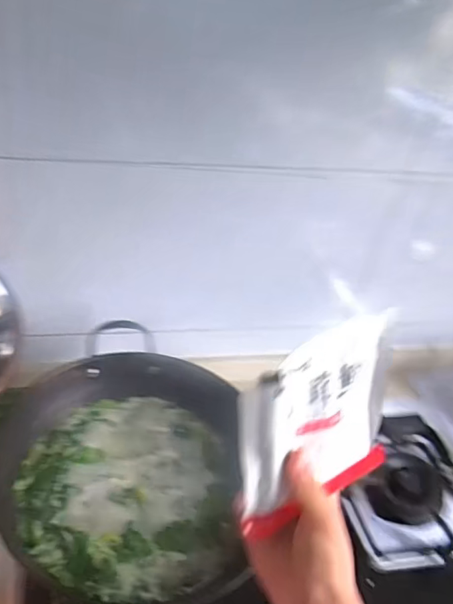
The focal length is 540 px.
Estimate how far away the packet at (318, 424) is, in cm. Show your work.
Endpoints: (393, 311), (245, 537)
True size: about 18.4 cm
Size in pixels = sqrt((393 - 245)^2 + (537 - 311)^2) = 270 px
Depth = focal length * true size / size in pixels = 540 * 18.4 / 270 = 36.8 cm
